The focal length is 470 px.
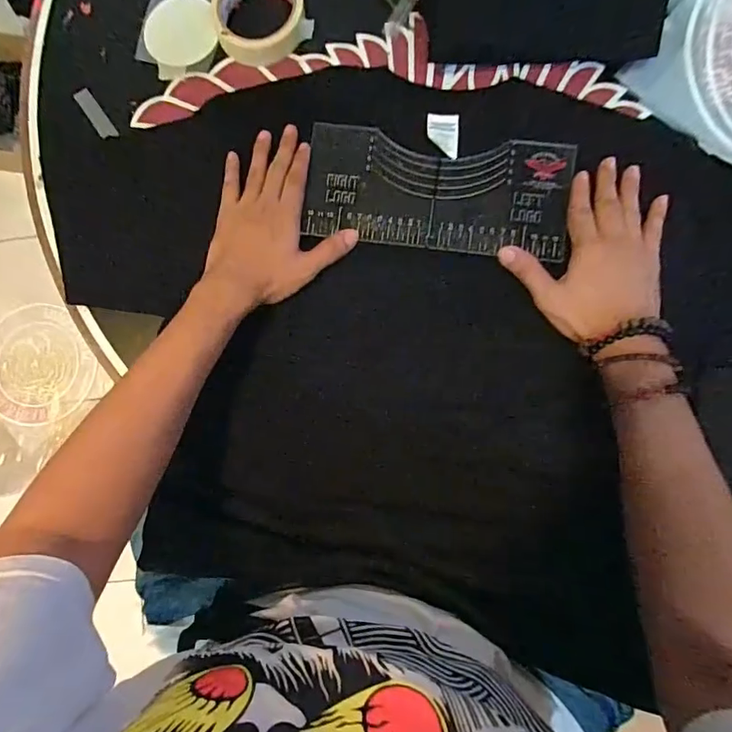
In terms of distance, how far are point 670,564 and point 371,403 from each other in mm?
276

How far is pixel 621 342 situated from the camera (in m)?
0.42

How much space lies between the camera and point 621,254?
452 millimetres

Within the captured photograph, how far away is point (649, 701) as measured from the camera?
336 millimetres

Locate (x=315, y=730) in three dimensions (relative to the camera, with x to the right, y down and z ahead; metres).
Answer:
(-0.028, 0.198, 0.239)

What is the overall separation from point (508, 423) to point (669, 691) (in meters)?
0.23

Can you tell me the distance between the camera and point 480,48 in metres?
0.52

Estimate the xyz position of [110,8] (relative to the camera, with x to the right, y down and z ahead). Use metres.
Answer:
(-0.289, -0.399, 0.535)

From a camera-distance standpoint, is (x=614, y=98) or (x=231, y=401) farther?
(x=614, y=98)

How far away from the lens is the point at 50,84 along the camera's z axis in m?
0.51

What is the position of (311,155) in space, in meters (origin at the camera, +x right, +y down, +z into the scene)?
(-0.058, -0.212, 0.491)

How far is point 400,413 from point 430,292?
0.421 feet

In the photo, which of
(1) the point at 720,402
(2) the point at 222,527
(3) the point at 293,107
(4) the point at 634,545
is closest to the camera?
(4) the point at 634,545

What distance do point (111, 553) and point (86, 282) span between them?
0.29m

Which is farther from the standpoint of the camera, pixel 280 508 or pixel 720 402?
pixel 720 402

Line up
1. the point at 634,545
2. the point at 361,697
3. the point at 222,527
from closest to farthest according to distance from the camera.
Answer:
the point at 361,697
the point at 634,545
the point at 222,527

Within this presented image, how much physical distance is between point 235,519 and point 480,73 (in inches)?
20.43

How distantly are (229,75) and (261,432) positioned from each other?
1.269 feet

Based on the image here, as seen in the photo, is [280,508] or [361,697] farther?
[280,508]

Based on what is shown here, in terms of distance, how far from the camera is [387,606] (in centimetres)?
38.2

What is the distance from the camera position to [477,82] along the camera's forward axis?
0.52 metres

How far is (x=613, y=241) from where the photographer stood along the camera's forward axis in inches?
18.04

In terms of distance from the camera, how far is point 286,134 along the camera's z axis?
0.49 metres
